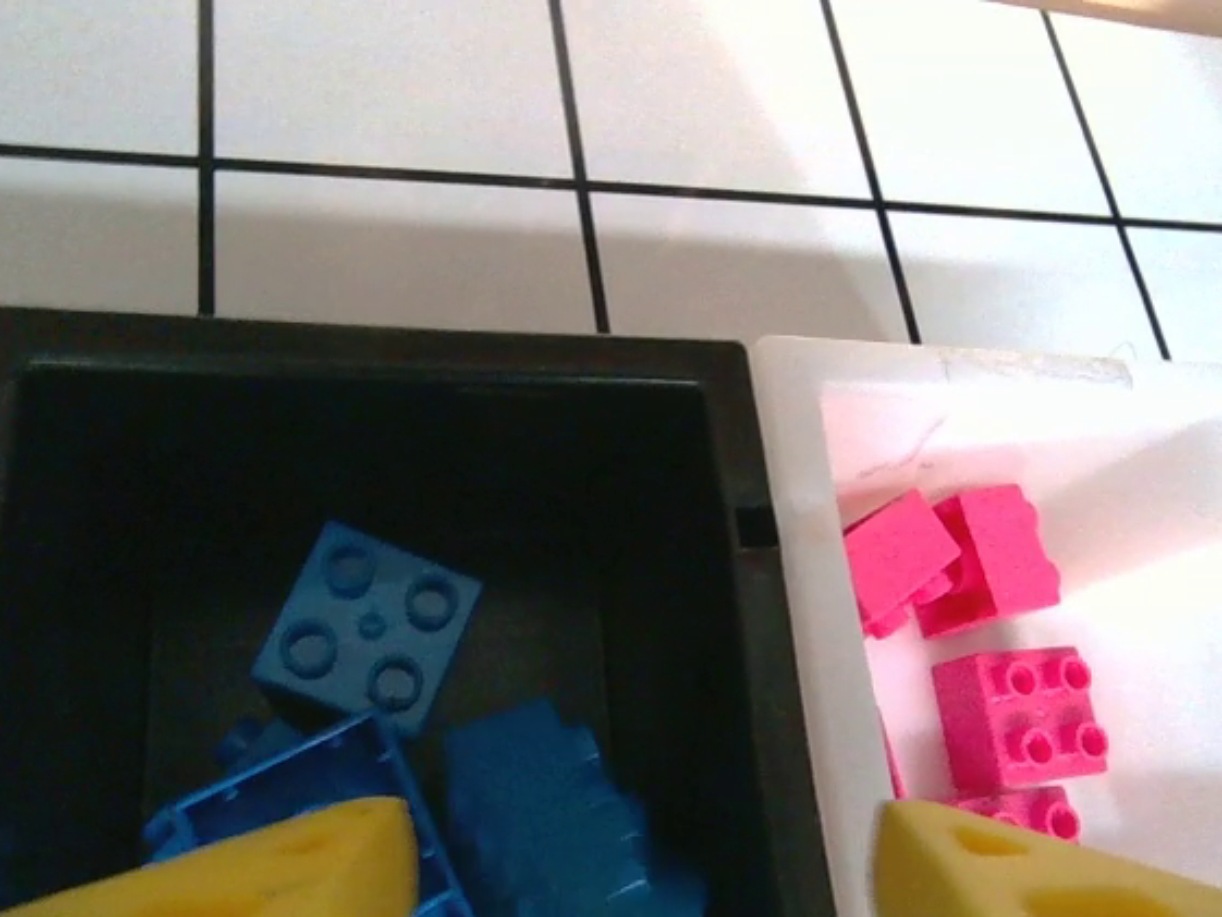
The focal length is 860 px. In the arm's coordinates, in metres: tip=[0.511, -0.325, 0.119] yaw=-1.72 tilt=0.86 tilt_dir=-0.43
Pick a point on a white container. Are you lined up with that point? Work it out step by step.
White container: pixel (979, 377)
Going straight down, the gripper lands at: (521, 845)
Offset right in the picture ≈ 0.076 m
Offset up in the picture ≈ 0.082 m
Picture right, in the arm's axes = (cos(yaw), sin(yaw)) = (cos(-1.72), sin(-1.72)) = (-0.149, -0.989)
Picture up, in the arm's axes = (-sin(yaw), cos(yaw)) = (0.989, -0.149)
Move = offset right × picture right + offset up × picture up = 0.076 × (-0.149, -0.989) + 0.082 × (0.989, -0.149) = (0.070, -0.087) m
New position = tip + move = (0.511, -0.325) + (0.070, -0.087) = (0.581, -0.412) m
Length of the move = √(0.070² + (-0.087)²) = 0.112 m
Lined up (within 0.02 m)? 0.112 ≥ 0.02, so no
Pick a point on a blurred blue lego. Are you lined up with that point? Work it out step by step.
Blurred blue lego: pixel (554, 852)
Going straight down, the gripper lands at: (521, 845)
Offset right in the picture ≈ 0.006 m
Offset up in the picture ≈ -0.001 m
Picture right, in the arm's axes = (cos(yaw), sin(yaw)) = (cos(-1.72), sin(-1.72)) = (-0.149, -0.989)
Picture up, in the arm's axes = (-sin(yaw), cos(yaw)) = (0.989, -0.149)
Move = offset right × picture right + offset up × picture up = 0.006 × (-0.149, -0.989) + (-0.001) × (0.989, -0.149) = (-0.002, -0.006) m
New position = tip + move = (0.511, -0.325) + (-0.002, -0.006) = (0.509, -0.331) m
Length of the move = √((-0.002)² + (-0.006)²) = 0.006 m
Lined up (within 0.02 m)? 0.006 < 0.02, so yes
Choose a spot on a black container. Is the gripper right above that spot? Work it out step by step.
Black container: pixel (371, 351)
Going straight down, the gripper lands at: (521, 845)
Offset right in the picture ≈ -0.034 m
Offset up in the picture ≈ 0.071 m
Picture right, in the arm's axes = (cos(yaw), sin(yaw)) = (cos(-1.72), sin(-1.72)) = (-0.149, -0.989)
Picture up, in the arm's axes = (-sin(yaw), cos(yaw)) = (0.989, -0.149)
Move = offset right × picture right + offset up × picture up = -0.034 × (-0.149, -0.989) + 0.071 × (0.989, -0.149) = (0.075, 0.023) m
New position = tip + move = (0.511, -0.325) + (0.075, 0.023) = (0.586, -0.302) m
Length of the move = √(0.075² + 0.023²) = 0.078 m
Lined up (within 0.02 m)? 0.078 ≥ 0.02, so no
